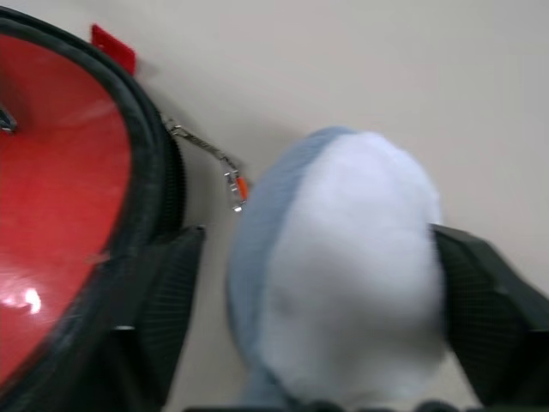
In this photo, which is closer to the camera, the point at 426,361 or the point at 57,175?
the point at 426,361

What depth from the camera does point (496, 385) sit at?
0.07 m

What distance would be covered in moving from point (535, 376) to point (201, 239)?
0.08 m

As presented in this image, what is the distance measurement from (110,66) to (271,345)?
0.13 metres

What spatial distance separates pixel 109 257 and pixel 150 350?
0.06m

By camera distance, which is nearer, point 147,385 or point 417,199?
point 147,385

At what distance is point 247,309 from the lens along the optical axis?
84 millimetres

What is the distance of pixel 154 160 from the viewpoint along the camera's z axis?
128 millimetres

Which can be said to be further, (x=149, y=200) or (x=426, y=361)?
(x=149, y=200)

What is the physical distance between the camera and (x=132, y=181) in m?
0.13

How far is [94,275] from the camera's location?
10.7cm

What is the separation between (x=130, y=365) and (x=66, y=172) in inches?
3.86

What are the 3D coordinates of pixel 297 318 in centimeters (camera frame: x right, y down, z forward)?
(0.7, 2.7, 8.1)

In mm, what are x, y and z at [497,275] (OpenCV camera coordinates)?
(48, 15, 71)

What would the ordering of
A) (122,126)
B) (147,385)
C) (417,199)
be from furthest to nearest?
(122,126)
(417,199)
(147,385)

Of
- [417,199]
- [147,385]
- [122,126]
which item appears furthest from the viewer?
[122,126]

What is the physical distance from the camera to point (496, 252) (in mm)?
77

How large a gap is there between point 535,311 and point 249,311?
0.195 feet

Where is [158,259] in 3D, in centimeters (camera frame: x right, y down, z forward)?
(-2.4, 1.2, 7.4)

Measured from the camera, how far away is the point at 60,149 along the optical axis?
13.7 centimetres

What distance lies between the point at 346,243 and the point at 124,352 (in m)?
0.05

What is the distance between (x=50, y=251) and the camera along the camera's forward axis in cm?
12.0

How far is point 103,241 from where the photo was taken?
0.388 feet
